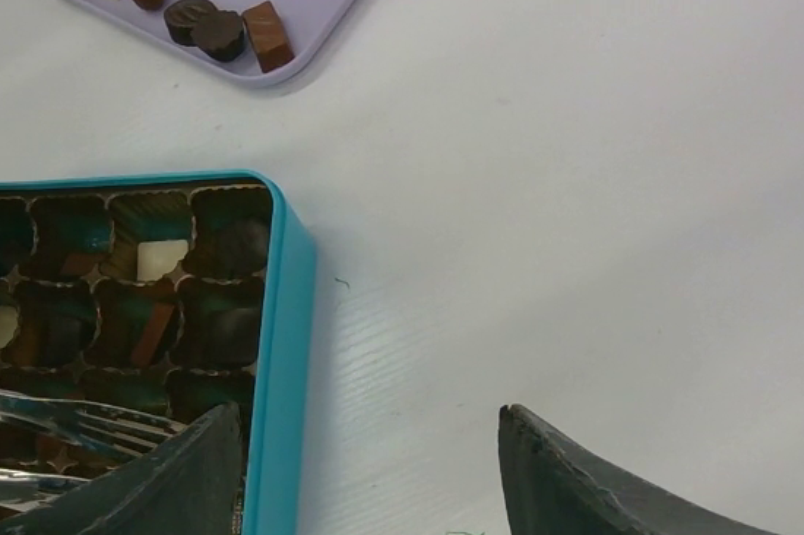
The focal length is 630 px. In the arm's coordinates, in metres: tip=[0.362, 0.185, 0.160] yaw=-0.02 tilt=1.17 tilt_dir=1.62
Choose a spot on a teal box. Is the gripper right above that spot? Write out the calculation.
Teal box: pixel (279, 386)
Going straight down, the gripper lands at: (417, 469)
Offset right in the picture ≈ -0.058 m
Offset up in the picture ≈ 0.034 m
Picture right, in the arm's axes = (cos(yaw), sin(yaw)) = (cos(-0.02), sin(-0.02)) = (1.000, -0.020)
Picture up, in the arm's axes = (-sin(yaw), cos(yaw)) = (0.020, 1.000)
Move = offset right × picture right + offset up × picture up = -0.058 × (1.000, -0.020) + 0.034 × (0.020, 1.000) = (-0.057, 0.035) m
New position = tip + move = (0.362, 0.185) + (-0.057, 0.035) = (0.305, 0.220) m
Distance to move = √((-0.057)² + 0.035²) = 0.067 m
Lined up (within 0.02 m)? 0.067 ≥ 0.02, so no
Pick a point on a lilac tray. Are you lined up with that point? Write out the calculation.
Lilac tray: pixel (310, 32)
Going straight down, the gripper lands at: (417, 469)
Offset right in the picture ≈ -0.058 m
Offset up in the picture ≈ 0.250 m
Picture right, in the arm's axes = (cos(yaw), sin(yaw)) = (cos(-0.02), sin(-0.02)) = (1.000, -0.020)
Picture up, in the arm's axes = (-sin(yaw), cos(yaw)) = (0.020, 1.000)
Move = offset right × picture right + offset up × picture up = -0.058 × (1.000, -0.020) + 0.250 × (0.020, 1.000) = (-0.053, 0.251) m
New position = tip + move = (0.362, 0.185) + (-0.053, 0.251) = (0.309, 0.436) m
Distance to move = √((-0.053)² + 0.251²) = 0.257 m
Lined up (within 0.02 m)? 0.257 ≥ 0.02, so no
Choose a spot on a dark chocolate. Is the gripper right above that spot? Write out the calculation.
Dark chocolate: pixel (220, 28)
Going straight down, the gripper lands at: (417, 469)
Offset right in the picture ≈ -0.106 m
Offset up in the picture ≈ 0.243 m
Picture right, in the arm's axes = (cos(yaw), sin(yaw)) = (cos(-0.02), sin(-0.02)) = (1.000, -0.020)
Picture up, in the arm's axes = (-sin(yaw), cos(yaw)) = (0.020, 1.000)
Move = offset right × picture right + offset up × picture up = -0.106 × (1.000, -0.020) + 0.243 × (0.020, 1.000) = (-0.101, 0.245) m
New position = tip + move = (0.362, 0.185) + (-0.101, 0.245) = (0.261, 0.430) m
Distance to move = √((-0.101)² + 0.245²) = 0.265 m
Lined up (within 0.02 m)? 0.265 ≥ 0.02, so no
